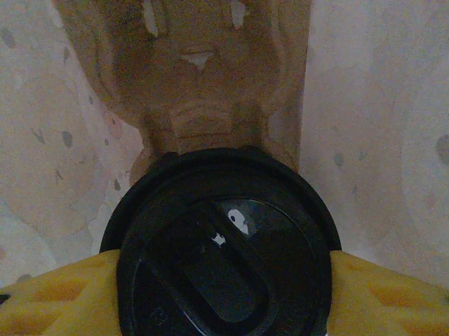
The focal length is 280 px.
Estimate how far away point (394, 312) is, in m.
0.060
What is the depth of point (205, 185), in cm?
8.1
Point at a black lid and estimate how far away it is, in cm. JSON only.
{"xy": [225, 237], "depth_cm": 8.0}
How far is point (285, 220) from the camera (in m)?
0.082
